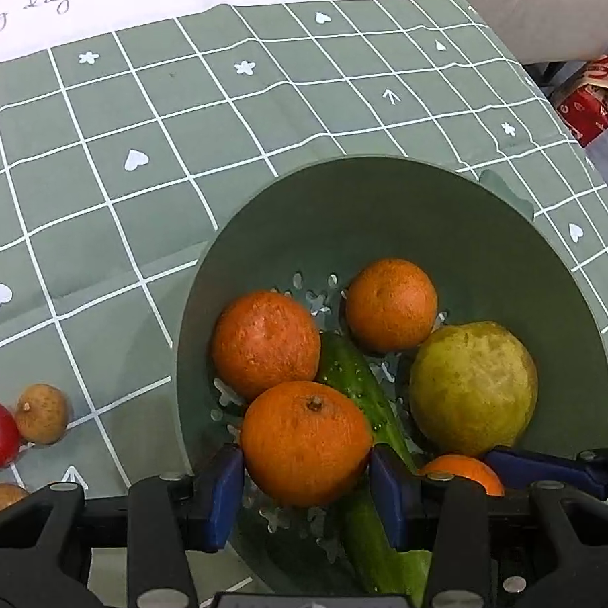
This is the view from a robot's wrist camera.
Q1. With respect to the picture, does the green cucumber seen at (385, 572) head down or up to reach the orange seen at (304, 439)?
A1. up

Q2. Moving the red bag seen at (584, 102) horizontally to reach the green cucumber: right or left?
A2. left

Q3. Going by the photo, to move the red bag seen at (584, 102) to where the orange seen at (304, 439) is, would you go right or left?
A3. left

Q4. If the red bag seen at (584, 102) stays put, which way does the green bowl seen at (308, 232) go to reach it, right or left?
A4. right

